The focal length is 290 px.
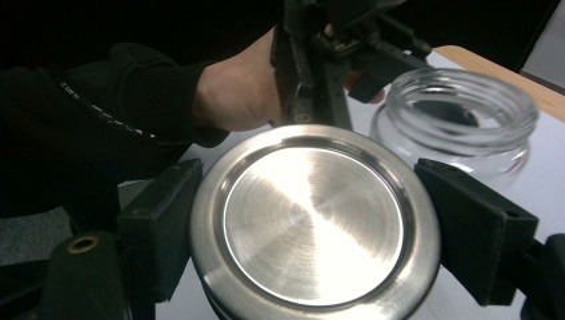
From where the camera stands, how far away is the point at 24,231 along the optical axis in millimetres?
1116

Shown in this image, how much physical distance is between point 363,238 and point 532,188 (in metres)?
0.325

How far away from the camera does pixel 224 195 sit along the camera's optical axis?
0.079m

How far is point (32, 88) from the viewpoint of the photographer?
0.238 metres

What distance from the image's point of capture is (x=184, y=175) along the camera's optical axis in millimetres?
82

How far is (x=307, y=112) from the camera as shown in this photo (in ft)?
0.479

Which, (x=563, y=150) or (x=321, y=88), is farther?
(x=563, y=150)

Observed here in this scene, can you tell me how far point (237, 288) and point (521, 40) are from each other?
1.590m

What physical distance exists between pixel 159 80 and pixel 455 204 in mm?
230

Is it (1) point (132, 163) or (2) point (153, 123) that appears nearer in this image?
(2) point (153, 123)

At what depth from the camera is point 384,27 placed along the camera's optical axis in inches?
7.54

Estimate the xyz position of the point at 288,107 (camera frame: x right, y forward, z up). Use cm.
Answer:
(0.3, 15.4, 2.8)

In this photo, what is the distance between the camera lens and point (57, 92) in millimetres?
238

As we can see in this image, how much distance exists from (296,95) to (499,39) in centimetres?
143.6

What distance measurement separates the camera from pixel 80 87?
24.0 cm

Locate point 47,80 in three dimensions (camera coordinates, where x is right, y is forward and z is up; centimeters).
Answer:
(-19.4, 23.8, 6.5)

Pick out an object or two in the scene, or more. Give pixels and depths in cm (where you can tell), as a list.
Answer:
- jar [460,120]
- lid [313,220]: 7.5 cm
